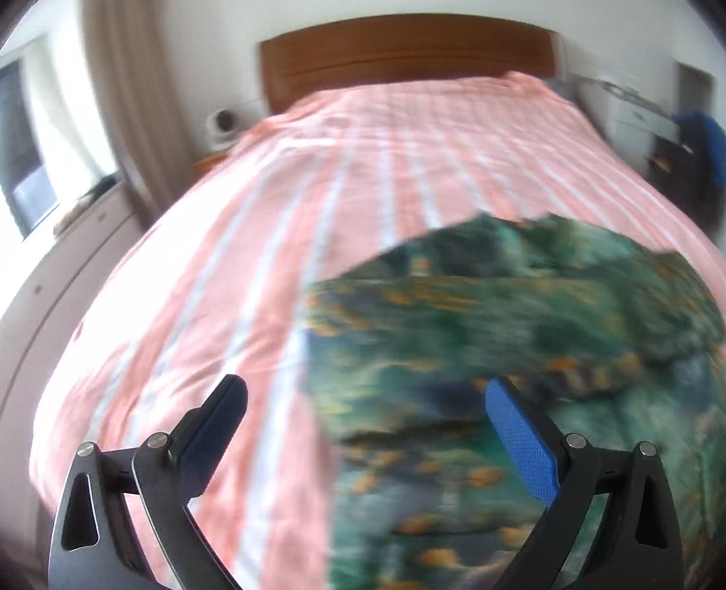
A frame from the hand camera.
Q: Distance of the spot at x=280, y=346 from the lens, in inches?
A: 13.3 inches
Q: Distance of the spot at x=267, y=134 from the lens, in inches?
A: 51.8 inches
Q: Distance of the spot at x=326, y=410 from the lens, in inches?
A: 8.9 inches
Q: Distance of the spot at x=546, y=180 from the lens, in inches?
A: 23.9 inches
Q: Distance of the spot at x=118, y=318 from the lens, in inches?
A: 16.2 inches
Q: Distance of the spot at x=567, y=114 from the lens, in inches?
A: 42.0 inches
